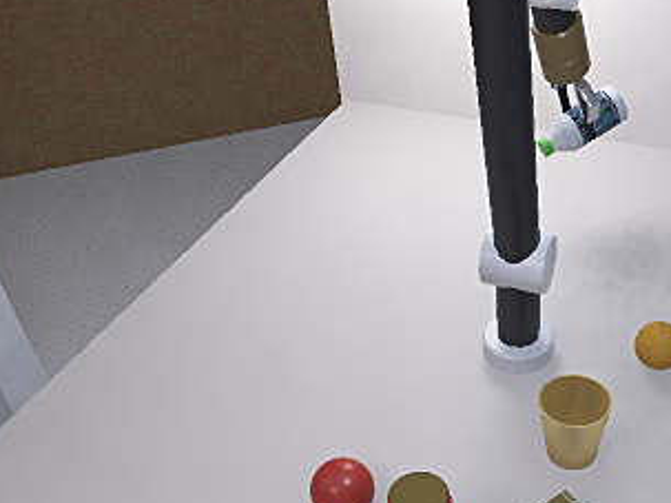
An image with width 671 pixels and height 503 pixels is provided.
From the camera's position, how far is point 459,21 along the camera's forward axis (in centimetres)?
172.2

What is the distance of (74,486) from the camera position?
3.807ft

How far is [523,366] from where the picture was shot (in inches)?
47.15

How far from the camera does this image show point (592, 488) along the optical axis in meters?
1.033

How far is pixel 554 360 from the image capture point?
122.5cm

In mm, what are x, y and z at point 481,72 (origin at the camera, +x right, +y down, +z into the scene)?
(153, -186, 923)

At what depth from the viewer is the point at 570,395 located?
3.538ft

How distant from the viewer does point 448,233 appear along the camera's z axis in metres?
1.511

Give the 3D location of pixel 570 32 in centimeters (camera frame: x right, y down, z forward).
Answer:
(32.5, -30.2, 121.5)

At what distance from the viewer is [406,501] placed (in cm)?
91.7

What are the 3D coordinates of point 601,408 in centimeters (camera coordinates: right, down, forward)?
(33.1, 19.5, 105.2)

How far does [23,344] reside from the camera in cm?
209.0
